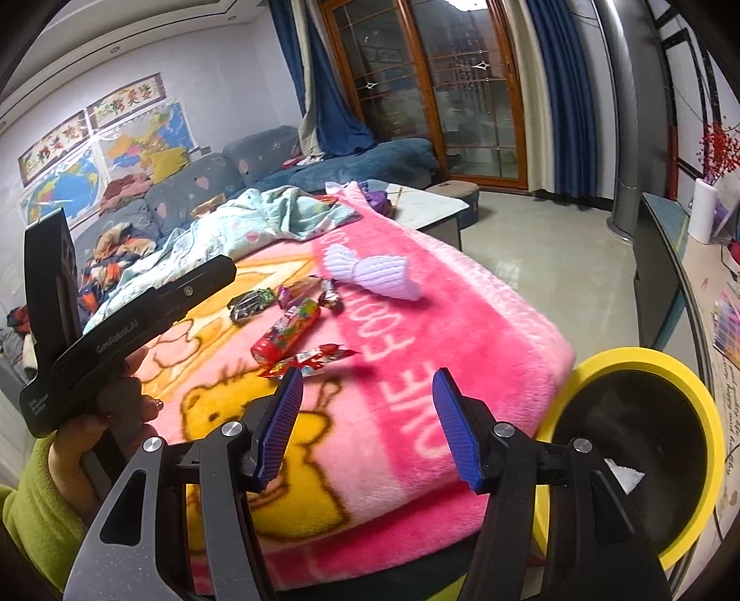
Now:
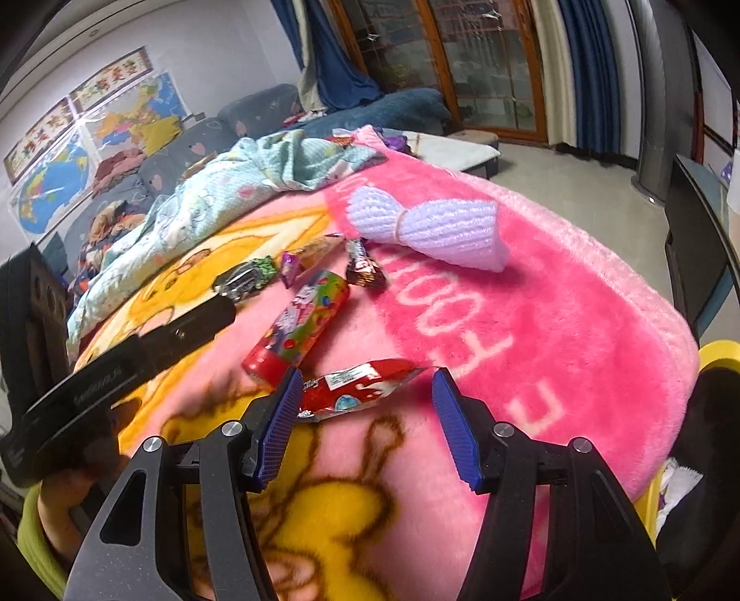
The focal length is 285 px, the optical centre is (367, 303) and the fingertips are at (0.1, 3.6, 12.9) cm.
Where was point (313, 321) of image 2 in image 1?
[296, 326]
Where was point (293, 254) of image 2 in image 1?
[286, 287]
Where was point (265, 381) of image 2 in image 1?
[265, 359]
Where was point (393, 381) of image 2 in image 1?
[328, 355]
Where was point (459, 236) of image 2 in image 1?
[384, 278]
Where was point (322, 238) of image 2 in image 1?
[307, 277]
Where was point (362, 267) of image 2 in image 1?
[329, 297]
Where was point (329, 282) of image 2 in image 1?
[308, 304]
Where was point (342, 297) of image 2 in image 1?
[315, 314]
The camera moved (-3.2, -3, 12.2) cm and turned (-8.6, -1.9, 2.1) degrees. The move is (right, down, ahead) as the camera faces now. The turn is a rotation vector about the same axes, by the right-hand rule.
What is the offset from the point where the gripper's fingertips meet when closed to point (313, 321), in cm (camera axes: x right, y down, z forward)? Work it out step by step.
In image 1: (296, 326)
Lens distortion: small
Corrected for the turn = (296, 326) rotated by (8.6, 1.9, -2.1) degrees = (306, 286)
Parallax in y = 286 - 321 = -35 px
Pixels from centre = 286 - 303 = -17 px
Depth = (focal length * move down - pixels from centre * move ahead) / parallax = (285 * (-3) - (-17) * 12.2) / (-35) = (-855 - (-207.4)) / (-35) = -647.6 / (-35) = 18.5 cm
Right of the camera = (x - centre x) * depth / focal length = (313 - 367) * 18.5 / 285 = -3.5 cm
Down from the camera = (y - centre y) * depth / focal length = (321 - 303) * 18.5 / 285 = 1.2 cm
From the fingertips = (right, down, depth) - fingertips = (-3.5, 1.2, 18.5) - (0.1, 3.6, 12.9) = (-3.6, -2.4, 5.6) cm
Between the fingers? no
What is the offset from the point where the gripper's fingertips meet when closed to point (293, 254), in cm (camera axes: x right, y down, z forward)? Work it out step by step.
In image 1: (286, 287)
Lens distortion: small
Corrected for the turn = (286, 287) rotated by (8.6, 1.9, -2.1) degrees = (293, 247)
Parallax in y = 247 - 254 = -7 px, too small to triangulate
Depth: about 23.7 cm
Right of the camera: about -6.4 cm
Down from the camera: about -4.3 cm
From the fingertips = (right, down, depth) - fingertips = (-6.4, -4.3, 23.7) - (0.1, 3.6, 12.9) = (-6.5, -7.9, 10.8) cm
Between the fingers? no
